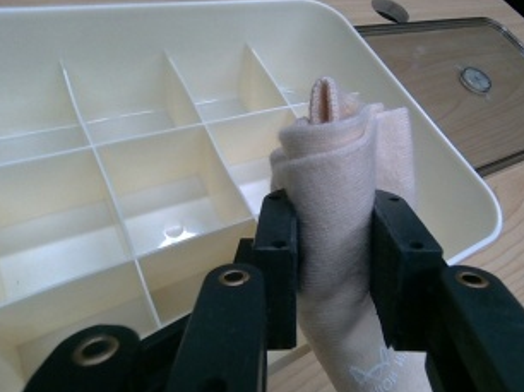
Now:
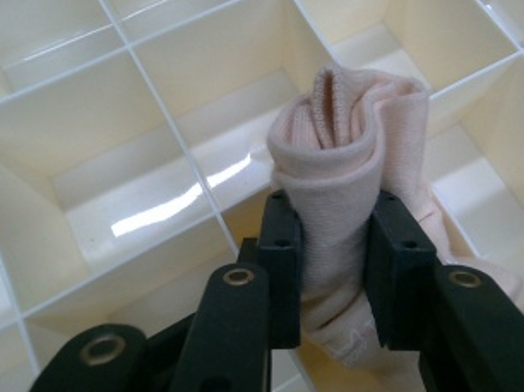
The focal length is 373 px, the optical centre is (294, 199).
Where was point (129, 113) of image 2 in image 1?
[76, 189]
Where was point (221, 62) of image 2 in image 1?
[154, 164]
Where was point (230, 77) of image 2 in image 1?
[158, 175]
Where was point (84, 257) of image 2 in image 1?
[9, 296]
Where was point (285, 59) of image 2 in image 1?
[200, 168]
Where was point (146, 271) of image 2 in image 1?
[70, 301]
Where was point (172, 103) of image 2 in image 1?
[110, 187]
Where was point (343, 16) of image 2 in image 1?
[244, 147]
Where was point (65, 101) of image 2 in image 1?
[34, 174]
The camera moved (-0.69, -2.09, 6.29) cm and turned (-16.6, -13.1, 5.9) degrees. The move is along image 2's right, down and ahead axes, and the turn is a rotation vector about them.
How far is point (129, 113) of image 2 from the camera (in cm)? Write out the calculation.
Same point in image 1: (76, 189)
Lens distortion: small
Without the rotation = (76, 189) rotated by (16.6, 13.1, -5.9) degrees = (167, 101)
Shift in x = 167 - 129 = 38 px
Pixels from centre = 167 - 294 = -127 px
Depth = (focal length * move right - pixels from centre * move ahead) / shift = (373 * (-0.69) - (-127) * 6.29) / 38 = (-257.37 - (-798.83)) / 38 = 541.46 / 38 = 14.2 cm
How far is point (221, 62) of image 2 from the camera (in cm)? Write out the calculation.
Same point in image 1: (154, 164)
Lens distortion: small
Without the rotation = (154, 164) rotated by (16.6, 13.1, -5.9) degrees = (231, 65)
Shift in x = 231 - 221 = 10 px
Pixels from centre = 231 - 294 = -63 px
Depth = (focal length * move right - pixels from centre * move ahead) / shift = (373 * (-0.69) - (-63) * 6.29) / 10 = (-257.37 - (-396.27)) / 10 = 138.9 / 10 = 13.9 cm
